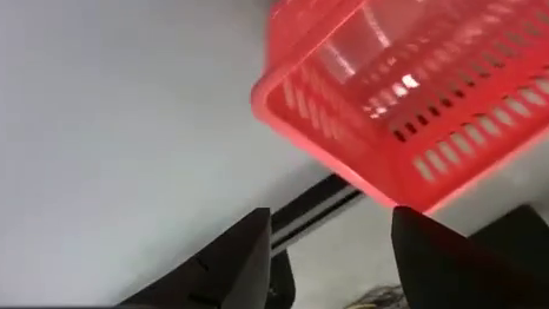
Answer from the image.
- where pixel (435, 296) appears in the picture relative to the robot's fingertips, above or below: below
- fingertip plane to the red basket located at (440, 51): 4.2in
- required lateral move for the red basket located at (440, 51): right
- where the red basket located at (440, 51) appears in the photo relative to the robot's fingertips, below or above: above
